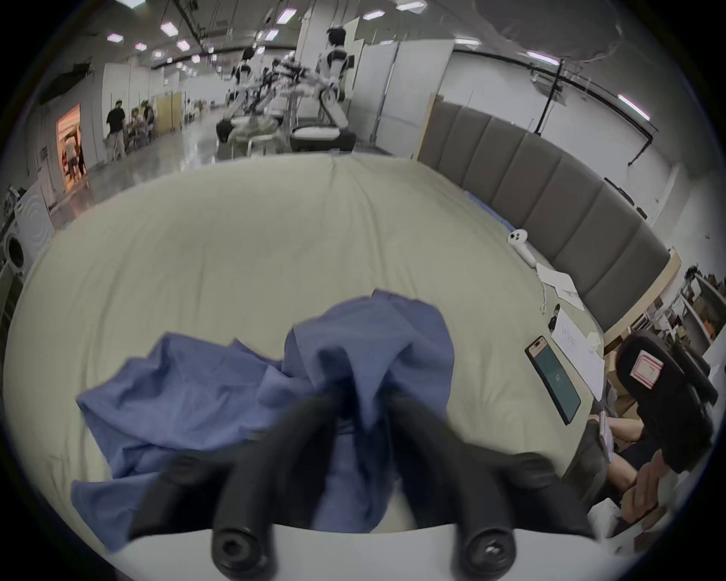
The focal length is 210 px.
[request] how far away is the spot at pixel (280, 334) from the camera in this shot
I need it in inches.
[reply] 9.0 inches
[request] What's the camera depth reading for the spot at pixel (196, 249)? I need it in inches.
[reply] 11.1 inches
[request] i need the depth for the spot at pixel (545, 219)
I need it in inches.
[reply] 20.4 inches
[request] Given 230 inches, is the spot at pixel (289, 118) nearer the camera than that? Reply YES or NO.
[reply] YES
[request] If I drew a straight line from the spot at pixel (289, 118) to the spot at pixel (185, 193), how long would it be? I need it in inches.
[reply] 170.6 inches
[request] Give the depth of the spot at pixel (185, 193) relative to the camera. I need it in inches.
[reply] 15.7 inches
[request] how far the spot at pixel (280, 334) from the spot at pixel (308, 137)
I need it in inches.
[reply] 90.2 inches
